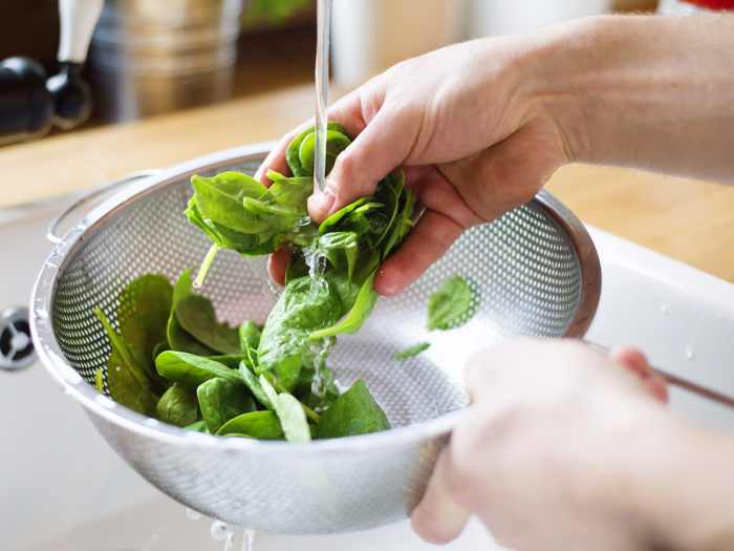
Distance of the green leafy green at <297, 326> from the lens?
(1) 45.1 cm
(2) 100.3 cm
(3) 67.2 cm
1
